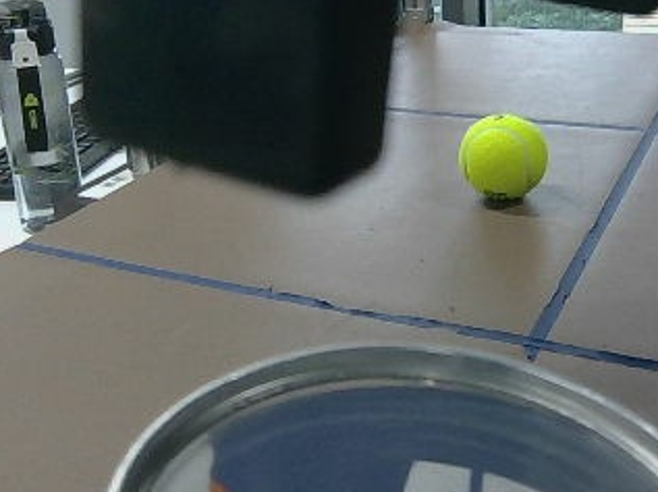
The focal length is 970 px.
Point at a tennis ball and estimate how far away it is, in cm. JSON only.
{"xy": [503, 148], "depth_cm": 72.8}
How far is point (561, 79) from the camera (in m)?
1.078
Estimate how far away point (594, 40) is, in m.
1.252
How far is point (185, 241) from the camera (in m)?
0.718
